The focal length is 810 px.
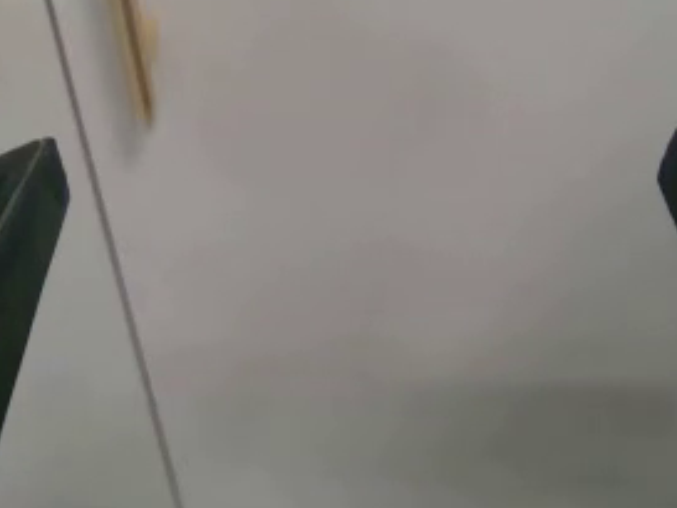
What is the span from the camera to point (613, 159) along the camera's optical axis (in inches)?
14.08

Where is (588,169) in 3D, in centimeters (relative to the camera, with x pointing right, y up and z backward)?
(11.1, 3.9, -36.1)

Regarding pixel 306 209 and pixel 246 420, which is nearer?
pixel 306 209

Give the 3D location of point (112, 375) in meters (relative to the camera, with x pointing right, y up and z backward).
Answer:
(-0.140, -0.074, -0.495)

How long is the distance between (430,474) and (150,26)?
39.9cm

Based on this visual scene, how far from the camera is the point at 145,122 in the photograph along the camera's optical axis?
336mm

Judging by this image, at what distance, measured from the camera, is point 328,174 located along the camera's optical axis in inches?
14.36

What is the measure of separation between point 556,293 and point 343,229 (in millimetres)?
122

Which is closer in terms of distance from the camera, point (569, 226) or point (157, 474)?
point (569, 226)

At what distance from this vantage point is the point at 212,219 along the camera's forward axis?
1.269 feet

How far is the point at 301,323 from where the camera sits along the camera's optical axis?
0.450 metres

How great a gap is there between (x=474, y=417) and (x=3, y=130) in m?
0.336

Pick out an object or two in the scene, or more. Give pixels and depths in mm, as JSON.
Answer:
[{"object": "cabinet doors", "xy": [509, 65], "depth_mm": 319}]

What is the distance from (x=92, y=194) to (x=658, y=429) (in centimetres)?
38.6

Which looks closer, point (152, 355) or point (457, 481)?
point (152, 355)

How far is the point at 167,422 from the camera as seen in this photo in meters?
0.536

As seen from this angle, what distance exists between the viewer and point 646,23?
0.304 meters

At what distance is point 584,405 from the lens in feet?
1.680
